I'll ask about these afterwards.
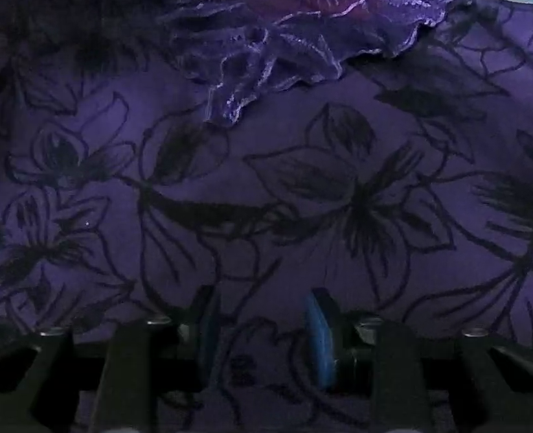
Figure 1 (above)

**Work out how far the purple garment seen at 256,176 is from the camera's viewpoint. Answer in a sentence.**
The z-distance from the camera to the purple garment seen at 256,176 is 0.222 metres.

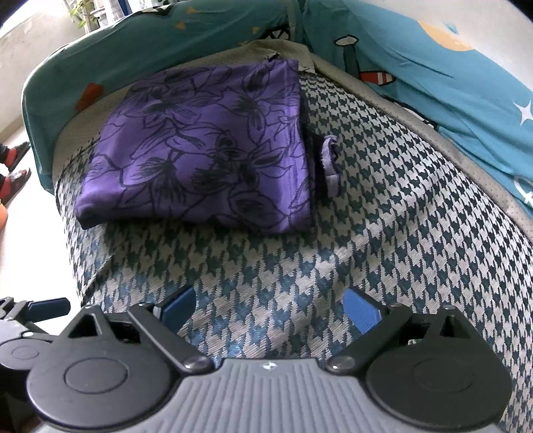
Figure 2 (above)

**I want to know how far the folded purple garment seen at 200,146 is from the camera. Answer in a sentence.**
The folded purple garment seen at 200,146 lies at roughly 0.204 metres from the camera.

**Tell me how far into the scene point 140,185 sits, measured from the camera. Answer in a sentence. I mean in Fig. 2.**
Seen from the camera, point 140,185 lies at a depth of 0.185 metres.

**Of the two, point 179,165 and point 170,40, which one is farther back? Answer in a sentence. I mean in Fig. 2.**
Checking point 179,165 against point 170,40, the farther from the camera turns out to be point 170,40.

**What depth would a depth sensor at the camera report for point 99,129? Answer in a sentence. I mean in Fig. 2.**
The range from the camera to point 99,129 is 0.284 metres.

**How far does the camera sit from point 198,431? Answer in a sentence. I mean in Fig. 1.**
The picture puts point 198,431 at a depth of 0.145 metres.

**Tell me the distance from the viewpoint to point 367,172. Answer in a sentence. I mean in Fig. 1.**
The distance between the lens and point 367,172 is 0.219 metres.

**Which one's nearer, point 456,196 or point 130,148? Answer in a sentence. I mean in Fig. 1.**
Between point 456,196 and point 130,148, the lens is nearest to point 456,196.

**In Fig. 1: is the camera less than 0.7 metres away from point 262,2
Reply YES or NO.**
YES

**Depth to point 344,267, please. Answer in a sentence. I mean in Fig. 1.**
Relative to the camera, point 344,267 sits at a depth of 0.187 metres.

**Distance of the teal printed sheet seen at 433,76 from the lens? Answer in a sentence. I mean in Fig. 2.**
The distance between the camera and the teal printed sheet seen at 433,76 comes out to 0.263 metres.

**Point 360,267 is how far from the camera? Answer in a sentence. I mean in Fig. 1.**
Point 360,267 appears at a camera distance of 0.187 metres.

